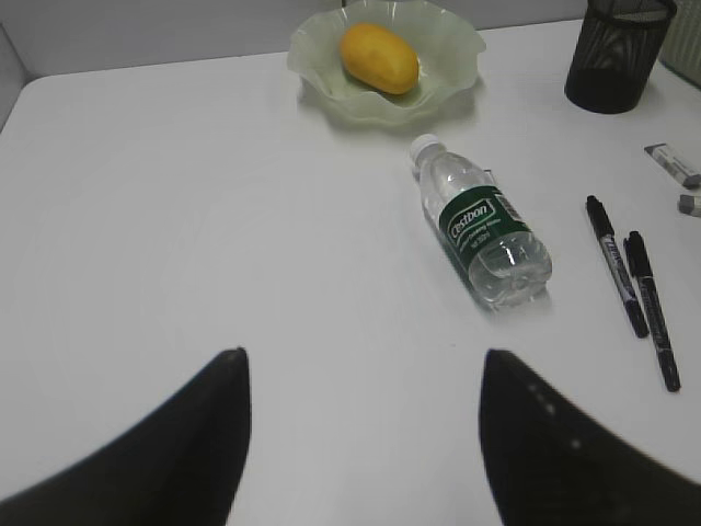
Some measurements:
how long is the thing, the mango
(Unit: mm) 97 millimetres
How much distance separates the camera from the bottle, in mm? 387 millimetres
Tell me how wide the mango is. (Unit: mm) 61 millimetres
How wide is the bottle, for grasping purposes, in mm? 55 millimetres
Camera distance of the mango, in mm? 571 millimetres
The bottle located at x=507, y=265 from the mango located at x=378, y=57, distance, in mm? 293 millimetres
